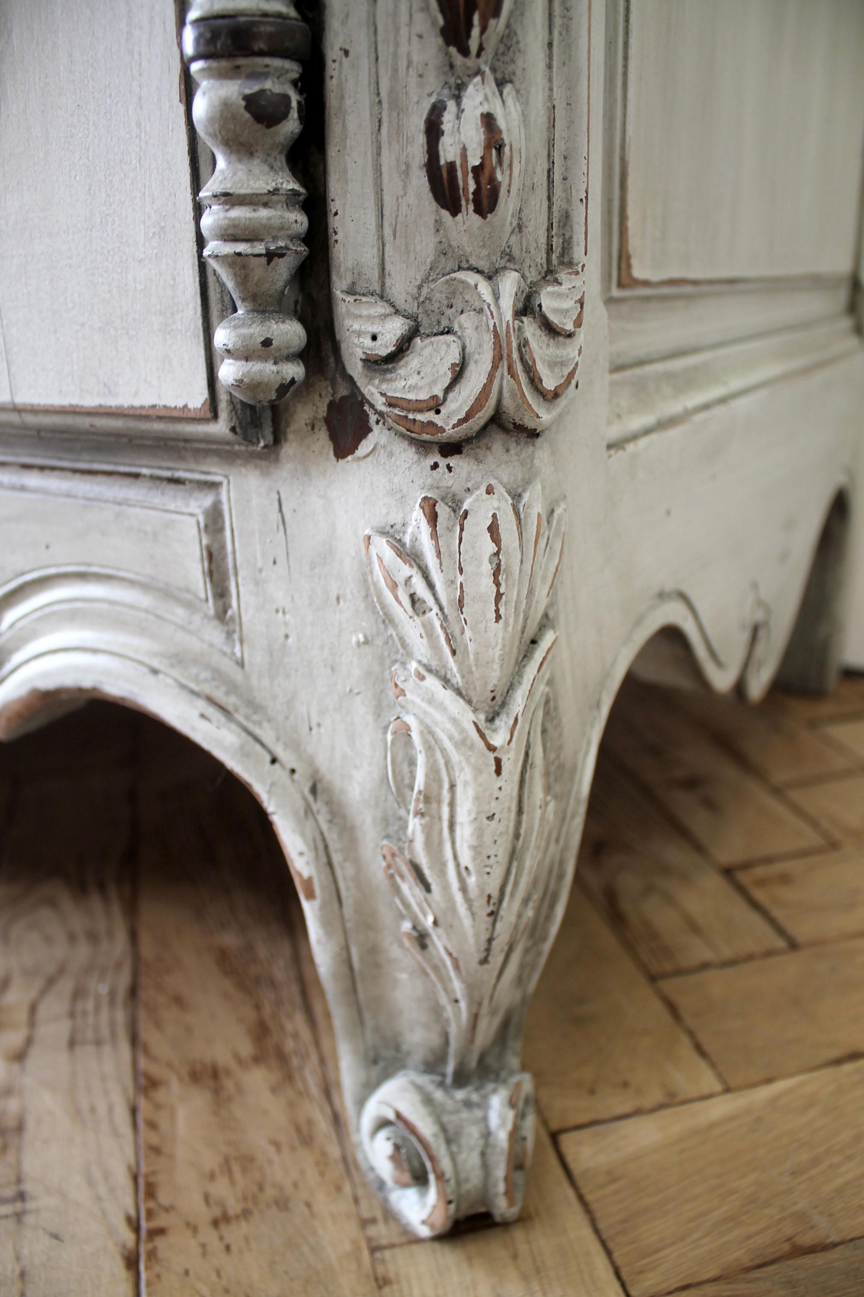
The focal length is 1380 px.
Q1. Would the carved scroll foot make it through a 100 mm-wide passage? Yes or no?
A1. Yes

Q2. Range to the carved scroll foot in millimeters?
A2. The camera is 410 mm from the carved scroll foot.

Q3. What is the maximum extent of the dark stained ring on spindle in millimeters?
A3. My estimate is 31 mm.

